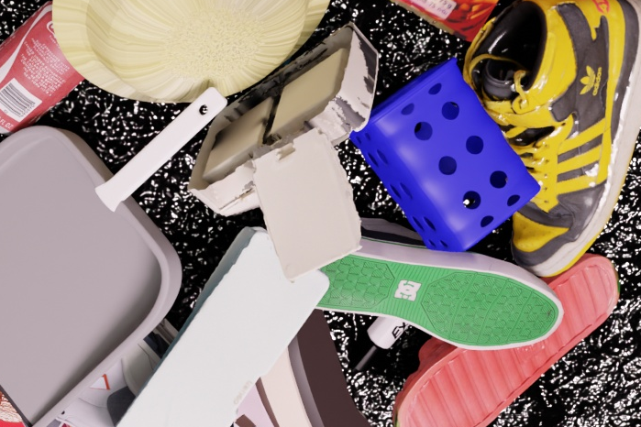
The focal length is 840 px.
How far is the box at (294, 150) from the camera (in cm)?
55.9
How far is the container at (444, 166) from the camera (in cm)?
61.6
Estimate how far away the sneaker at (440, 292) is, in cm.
68.9
